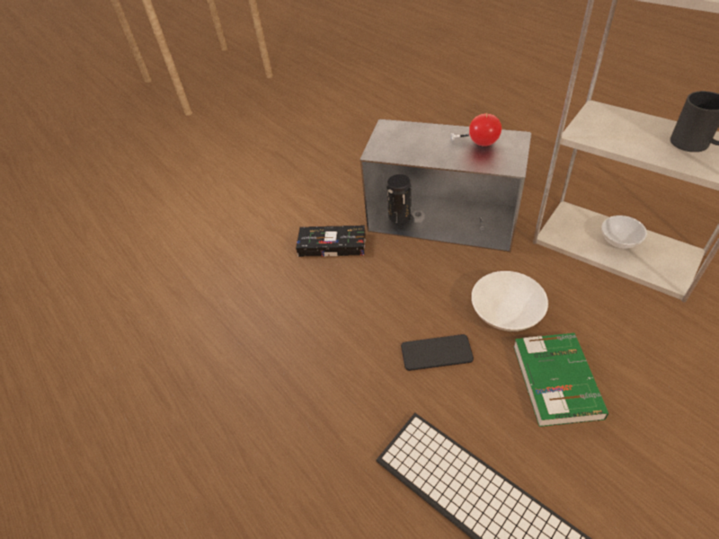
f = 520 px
**Question:** Which one is farther, camera-wise: the book located at (559,380) or the box located at (331,241)?
(a) the box
(b) the book
**Answer:** (a) the box

**Question:** What distance separates the bowl located at (623,231) from the camera?
(a) 0.72 metres
(b) 1.37 metres
**Answer:** (b) 1.37 metres

**Question:** Compute the norm of the vector from the box located at (331,241) to the book located at (559,380).
(a) 1.00 metres
(b) 0.68 metres
**Answer:** (b) 0.68 metres

**Question:** Say the depth of the jar located at (399,198).
(a) 1.42 metres
(b) 0.87 metres
**Answer:** (a) 1.42 metres

**Question:** Which has the larger distance to the camera, the surface at (227,110) or the surface at (403,361)?
(a) the surface at (227,110)
(b) the surface at (403,361)
**Answer:** (a) the surface at (227,110)

**Question:** For the surface at (610,183) and the surface at (691,264), whose distance to the camera is larger?
(a) the surface at (691,264)
(b) the surface at (610,183)
**Answer:** (b) the surface at (610,183)

